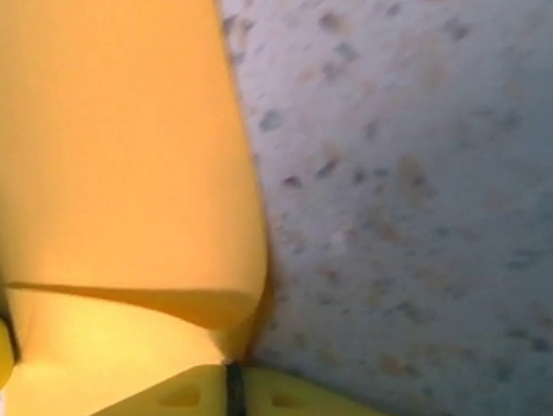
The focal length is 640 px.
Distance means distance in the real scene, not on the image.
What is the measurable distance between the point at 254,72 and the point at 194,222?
0.084ft

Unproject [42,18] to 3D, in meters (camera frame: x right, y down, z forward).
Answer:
(-0.040, -0.032, 0.104)

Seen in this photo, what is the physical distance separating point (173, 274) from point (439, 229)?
46 mm

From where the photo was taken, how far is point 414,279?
0.073m

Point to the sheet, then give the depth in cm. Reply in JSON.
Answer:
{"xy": [67, 63], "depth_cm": 10.3}

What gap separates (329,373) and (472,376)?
20 millimetres

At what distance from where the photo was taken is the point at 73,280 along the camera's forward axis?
0.391ft

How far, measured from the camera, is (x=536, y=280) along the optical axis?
6.4 centimetres

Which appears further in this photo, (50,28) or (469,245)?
(50,28)

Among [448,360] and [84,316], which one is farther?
[84,316]

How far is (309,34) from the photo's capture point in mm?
73

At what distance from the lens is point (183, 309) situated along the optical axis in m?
0.100

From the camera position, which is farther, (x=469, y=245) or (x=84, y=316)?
(x=84, y=316)

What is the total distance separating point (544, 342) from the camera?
0.215ft

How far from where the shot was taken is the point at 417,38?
6.5cm

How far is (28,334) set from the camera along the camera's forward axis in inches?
5.42

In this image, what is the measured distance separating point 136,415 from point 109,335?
0.145 feet

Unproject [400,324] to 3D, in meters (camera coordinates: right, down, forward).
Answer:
(0.014, 0.013, 0.076)
